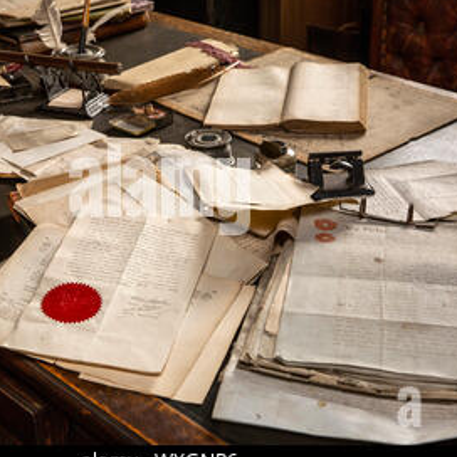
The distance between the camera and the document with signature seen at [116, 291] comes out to 1.7 metres.
